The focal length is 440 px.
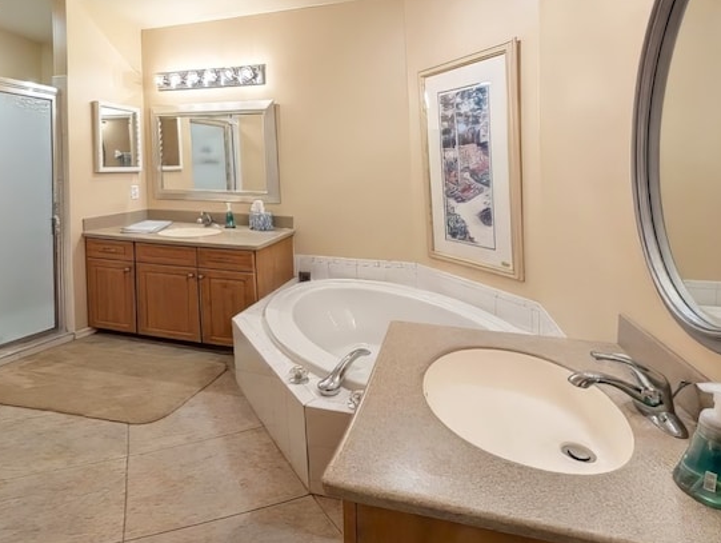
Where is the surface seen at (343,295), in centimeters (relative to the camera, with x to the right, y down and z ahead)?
(-13, 17, 315)

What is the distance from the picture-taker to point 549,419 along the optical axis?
1154 millimetres

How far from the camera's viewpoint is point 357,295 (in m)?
3.13

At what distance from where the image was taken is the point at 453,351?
1276mm

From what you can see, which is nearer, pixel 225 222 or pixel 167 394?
pixel 167 394

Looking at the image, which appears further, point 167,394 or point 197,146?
point 197,146

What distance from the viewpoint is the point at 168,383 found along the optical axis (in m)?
2.68

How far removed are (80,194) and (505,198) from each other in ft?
9.98

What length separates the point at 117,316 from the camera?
3351mm

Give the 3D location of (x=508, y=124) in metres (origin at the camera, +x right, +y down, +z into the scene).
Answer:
(0.73, -0.73, 2.22)

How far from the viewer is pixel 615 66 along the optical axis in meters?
1.29

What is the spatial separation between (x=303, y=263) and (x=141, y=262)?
1.21m

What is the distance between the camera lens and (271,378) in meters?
2.08

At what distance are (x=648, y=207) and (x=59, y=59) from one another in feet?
12.3

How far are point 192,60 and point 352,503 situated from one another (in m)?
3.85

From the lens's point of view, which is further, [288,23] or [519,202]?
[288,23]

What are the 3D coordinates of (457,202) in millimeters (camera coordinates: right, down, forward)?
(574, -412, 2645)

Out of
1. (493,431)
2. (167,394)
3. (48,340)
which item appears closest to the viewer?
(493,431)

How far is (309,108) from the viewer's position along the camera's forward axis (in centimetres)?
337

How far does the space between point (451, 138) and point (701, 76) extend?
1.74 metres

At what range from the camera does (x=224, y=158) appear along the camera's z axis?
3636 mm

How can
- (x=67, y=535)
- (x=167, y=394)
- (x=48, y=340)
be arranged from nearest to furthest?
(x=67, y=535)
(x=167, y=394)
(x=48, y=340)

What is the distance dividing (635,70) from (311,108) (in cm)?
255
